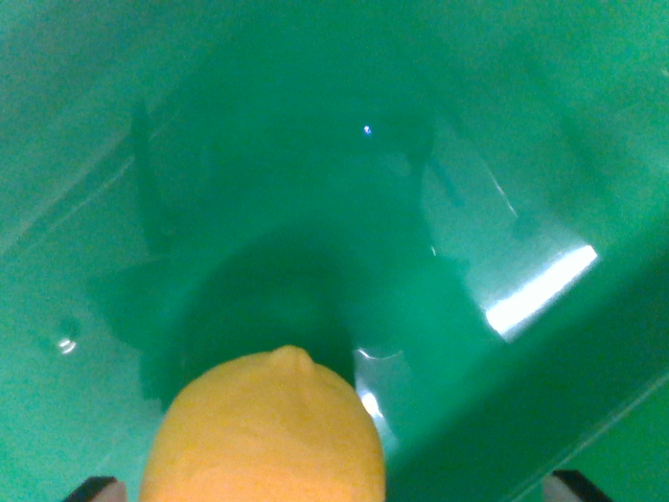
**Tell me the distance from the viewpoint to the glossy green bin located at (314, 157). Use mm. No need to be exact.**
158 millimeters.

